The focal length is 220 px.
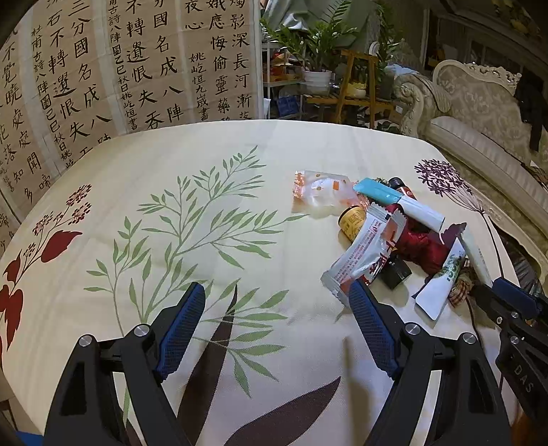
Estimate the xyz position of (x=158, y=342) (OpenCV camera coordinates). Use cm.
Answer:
(-4.5, 4.5, 6.7)

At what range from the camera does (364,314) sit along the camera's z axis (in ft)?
0.307

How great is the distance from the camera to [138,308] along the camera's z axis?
131mm

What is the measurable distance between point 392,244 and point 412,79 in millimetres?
1600

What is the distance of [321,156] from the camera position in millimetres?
270

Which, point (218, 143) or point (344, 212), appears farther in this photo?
point (218, 143)

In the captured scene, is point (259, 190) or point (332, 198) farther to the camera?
point (259, 190)

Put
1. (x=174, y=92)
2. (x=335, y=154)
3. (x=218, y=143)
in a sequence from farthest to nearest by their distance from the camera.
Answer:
1. (x=174, y=92)
2. (x=218, y=143)
3. (x=335, y=154)

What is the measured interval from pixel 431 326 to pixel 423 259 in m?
0.055

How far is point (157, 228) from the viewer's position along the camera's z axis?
187mm

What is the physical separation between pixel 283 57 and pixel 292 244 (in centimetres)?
161.1

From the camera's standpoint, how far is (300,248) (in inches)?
6.69

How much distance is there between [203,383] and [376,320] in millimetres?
102

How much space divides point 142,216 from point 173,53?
763mm

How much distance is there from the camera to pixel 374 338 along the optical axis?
0.258ft

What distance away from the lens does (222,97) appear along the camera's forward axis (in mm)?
821

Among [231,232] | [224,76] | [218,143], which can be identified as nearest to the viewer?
[231,232]

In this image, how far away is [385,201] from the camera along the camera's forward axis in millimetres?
178

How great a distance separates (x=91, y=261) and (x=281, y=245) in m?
0.187

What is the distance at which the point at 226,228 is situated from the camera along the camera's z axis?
0.186 metres

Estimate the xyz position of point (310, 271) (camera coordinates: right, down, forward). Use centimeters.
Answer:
(2.6, 3.5, 15.5)

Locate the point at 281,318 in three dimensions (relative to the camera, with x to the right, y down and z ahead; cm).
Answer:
(0.5, 6.1, 13.1)

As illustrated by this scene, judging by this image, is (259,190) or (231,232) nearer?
(231,232)
